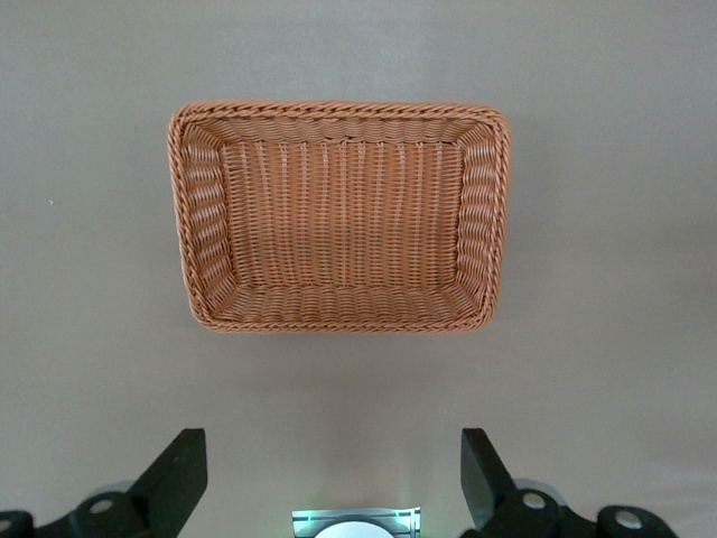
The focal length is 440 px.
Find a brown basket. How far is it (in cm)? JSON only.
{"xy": [336, 110], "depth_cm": 42.1}
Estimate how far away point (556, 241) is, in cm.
52.9
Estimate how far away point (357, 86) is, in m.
0.473
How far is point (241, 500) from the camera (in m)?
0.634
